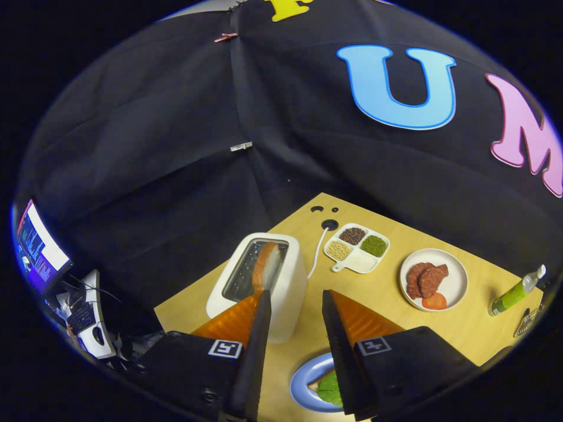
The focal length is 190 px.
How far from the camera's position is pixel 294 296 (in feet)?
1.034

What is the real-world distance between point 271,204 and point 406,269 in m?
0.783

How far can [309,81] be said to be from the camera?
19.65 inches

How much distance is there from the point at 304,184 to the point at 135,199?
0.762m

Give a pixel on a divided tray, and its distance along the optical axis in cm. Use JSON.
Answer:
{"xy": [358, 247], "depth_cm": 48.4}

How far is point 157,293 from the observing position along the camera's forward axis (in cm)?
78.6

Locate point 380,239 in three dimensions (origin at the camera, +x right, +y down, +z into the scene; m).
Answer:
(0.281, 0.091, 0.489)

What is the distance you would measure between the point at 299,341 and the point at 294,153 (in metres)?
0.790

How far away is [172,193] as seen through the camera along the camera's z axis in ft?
2.359

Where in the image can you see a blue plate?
(301,386)

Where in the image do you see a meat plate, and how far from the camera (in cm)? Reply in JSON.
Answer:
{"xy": [433, 278], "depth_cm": 32.0}

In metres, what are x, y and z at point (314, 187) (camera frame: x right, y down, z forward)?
(0.151, -0.126, 0.869)

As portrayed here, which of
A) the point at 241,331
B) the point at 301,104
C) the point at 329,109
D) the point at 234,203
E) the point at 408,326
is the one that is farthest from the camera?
the point at 234,203

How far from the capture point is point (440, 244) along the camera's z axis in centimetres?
41.9

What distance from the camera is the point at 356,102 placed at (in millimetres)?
449

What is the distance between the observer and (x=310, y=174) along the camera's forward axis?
83.3cm

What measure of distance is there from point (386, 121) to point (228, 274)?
0.577 metres

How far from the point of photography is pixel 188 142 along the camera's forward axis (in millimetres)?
653

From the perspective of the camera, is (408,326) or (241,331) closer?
(241,331)

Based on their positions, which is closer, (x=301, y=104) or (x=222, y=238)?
(x=301, y=104)

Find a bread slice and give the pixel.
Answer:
[267,265]
